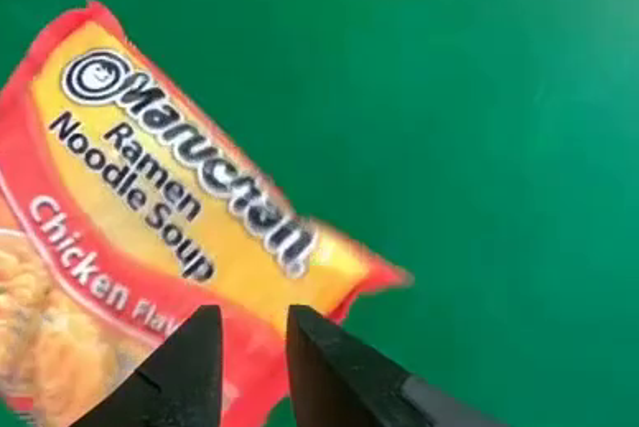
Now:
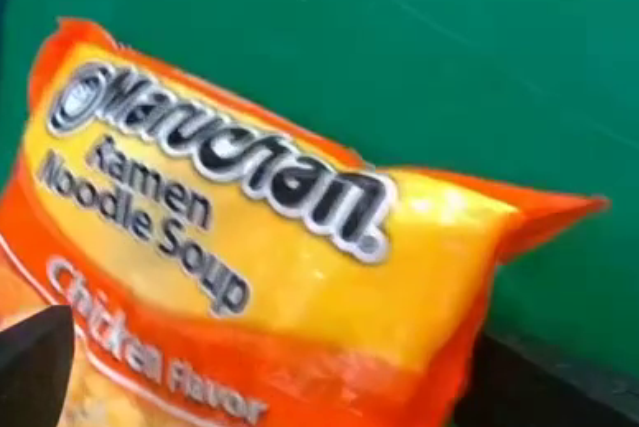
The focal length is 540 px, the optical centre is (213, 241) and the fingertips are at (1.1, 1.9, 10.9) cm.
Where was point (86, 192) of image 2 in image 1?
[96, 157]
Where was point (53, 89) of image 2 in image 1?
[68, 54]
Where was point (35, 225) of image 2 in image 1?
[34, 163]
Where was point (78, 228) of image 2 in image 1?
[75, 180]
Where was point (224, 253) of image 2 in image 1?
[200, 241]
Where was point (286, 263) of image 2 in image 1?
[243, 262]
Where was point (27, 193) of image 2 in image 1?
[34, 135]
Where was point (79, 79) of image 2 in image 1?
[98, 59]
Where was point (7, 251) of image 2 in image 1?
out of view
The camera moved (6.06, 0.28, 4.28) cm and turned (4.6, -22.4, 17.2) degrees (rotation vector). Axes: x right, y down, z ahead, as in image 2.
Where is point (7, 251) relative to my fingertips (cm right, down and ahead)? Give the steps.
Match in image 1: out of view, so can't triangulate
Depth by eye ~ 13.7 cm
Right of the camera = (x - centre x) * depth / focal length = (7 - 213) * 13.7 / 540 = -5.2 cm
Down from the camera = (y - centre y) * depth / focal length = (251 - 241) * 13.7 / 540 = 0.3 cm
Offset = (right, down, depth) - fingertips = (-5.2, 0.3, 13.7) - (1.1, 1.9, 10.9) = (-6.3, -1.6, 2.8) cm
If I closed now, would that point be between the fingertips? no
